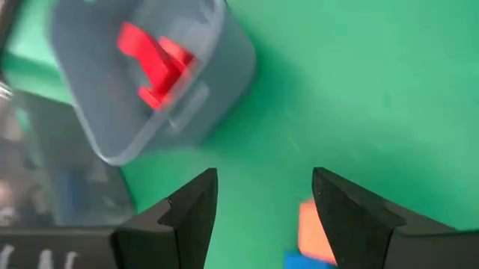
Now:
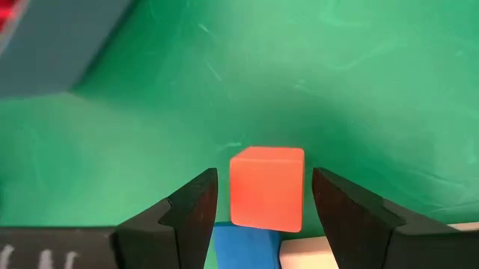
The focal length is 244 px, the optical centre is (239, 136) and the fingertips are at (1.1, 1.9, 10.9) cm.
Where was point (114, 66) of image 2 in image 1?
[227, 134]
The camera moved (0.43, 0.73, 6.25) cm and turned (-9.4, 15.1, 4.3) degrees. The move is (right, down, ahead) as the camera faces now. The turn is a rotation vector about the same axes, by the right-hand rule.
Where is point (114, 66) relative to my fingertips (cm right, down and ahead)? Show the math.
Match in image 1: (227, 134)
Lens distortion: small
With the camera's turn undone = (227, 134) rotated by (9.4, -15.1, -4.3) degrees = (158, 96)
Parallax in x = 158 - 114 = 44 px
Pixels from centre = 158 - 239 = -81 px
Depth = (focal length * move right - pixels from centre * move ahead) / parallax = (244 * 0.43 - (-81) * 6.25) / 44 = (104.92 - (-506.25)) / 44 = 611.17 / 44 = 13.9 cm
Right of the camera = (x - centre x) * depth / focal length = (114 - 239) * 13.9 / 244 = -7.1 cm
Down from the camera = (y - centre y) * depth / focal length = (66 - 136) * 13.9 / 244 = -4.0 cm
Offset = (right, down, depth) - fingertips = (-7.1, -4.0, 13.9) - (1.1, 1.9, 10.9) = (-8.2, -5.9, 3.0) cm
If I closed now, would that point be between the fingertips? no
